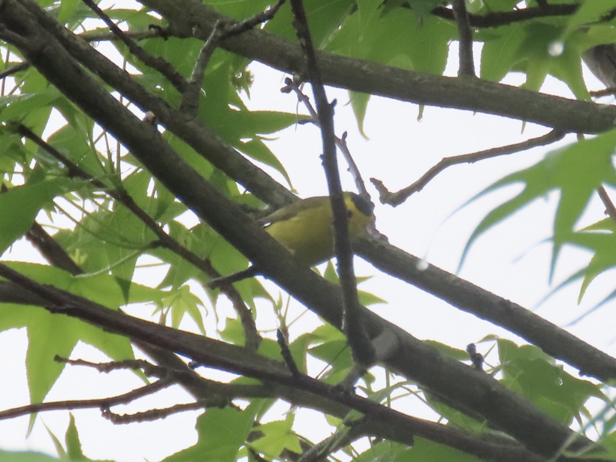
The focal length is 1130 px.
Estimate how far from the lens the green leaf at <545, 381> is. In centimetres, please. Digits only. 71.8
